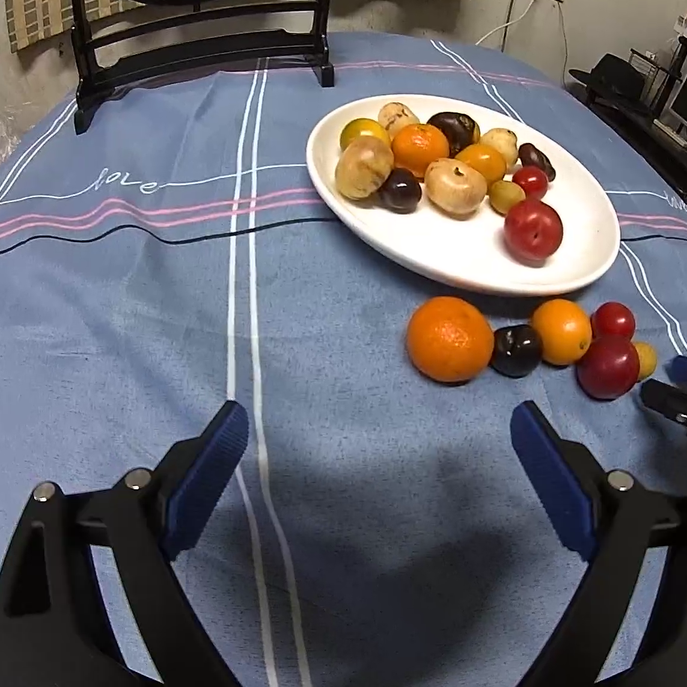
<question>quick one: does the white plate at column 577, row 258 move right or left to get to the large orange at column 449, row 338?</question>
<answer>left</answer>
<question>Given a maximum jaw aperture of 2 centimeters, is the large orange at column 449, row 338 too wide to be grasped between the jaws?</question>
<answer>yep</answer>
